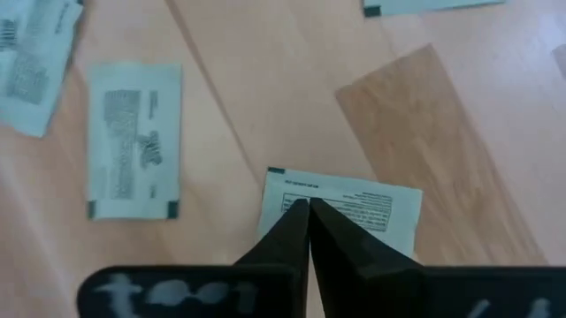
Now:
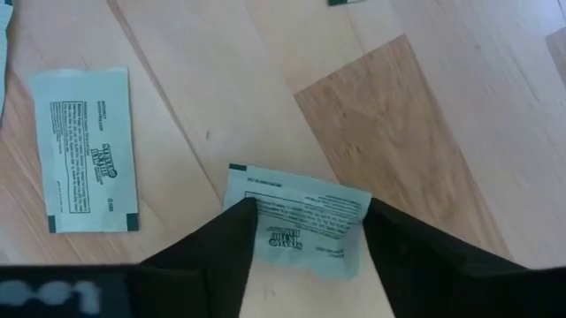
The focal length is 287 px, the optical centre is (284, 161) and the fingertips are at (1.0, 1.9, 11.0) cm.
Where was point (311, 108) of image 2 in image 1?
[350, 104]
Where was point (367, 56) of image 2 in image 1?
[398, 61]
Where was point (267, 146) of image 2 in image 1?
[308, 140]
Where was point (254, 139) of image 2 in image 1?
[296, 133]
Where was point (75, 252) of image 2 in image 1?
[112, 238]
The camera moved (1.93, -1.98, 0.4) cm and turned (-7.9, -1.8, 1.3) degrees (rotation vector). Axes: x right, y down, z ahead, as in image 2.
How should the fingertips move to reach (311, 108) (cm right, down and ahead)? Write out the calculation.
In image 1: (350, 104)
Lens distortion: small
With the camera's turn undone = (350, 104) rotated by (7.9, 1.8, -1.3) degrees = (361, 59)
Disparity in x = 361 - 311 = 50 px
Pixels from centre = 361 - 284 = 77 px
Depth = (focal length * move right - pixels from centre * move ahead) / disparity = (287 * 1.93 - 77 * 0.4) / 50 = (553.91 - 30.8) / 50 = 523.11 / 50 = 10.5 cm
Right of the camera = (x - centre x) * depth / focal length = (311 - 284) * 10.5 / 287 = 1.0 cm
Down from the camera = (y - centre y) * depth / focal length = (108 - 161) * 10.5 / 287 = -1.9 cm
From the fingertips = (right, down, depth) - fingertips = (1.0, -1.9, 10.5) - (1.0, 1.9, 11.0) = (0.0, -3.8, -0.5) cm
Between the fingers? no
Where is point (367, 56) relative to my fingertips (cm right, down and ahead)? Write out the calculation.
In image 1: (398, 61)
Lens distortion: small
With the camera's turn undone = (398, 61) rotated by (7.9, 1.8, -1.3) degrees = (413, 9)
Disparity in y = 9 - 56 = -47 px
Pixels from centre = 9 - 161 = -152 px
Depth = (focal length * move down - pixels from centre * move ahead) / disparity = (287 * (-1.98) - (-152) * 0.4) / (-47) = (-568.26 - (-60.8)) / (-47) = -507.46 / (-47) = 10.8 cm
Right of the camera = (x - centre x) * depth / focal length = (367 - 284) * 10.8 / 287 = 3.1 cm
Down from the camera = (y - centre y) * depth / focal length = (56 - 161) * 10.8 / 287 = -4.0 cm
From the fingertips = (right, down, depth) - fingertips = (3.1, -4.0, 10.8) - (1.0, 1.9, 11.0) = (2.1, -5.9, -0.2) cm
Between the fingers? no
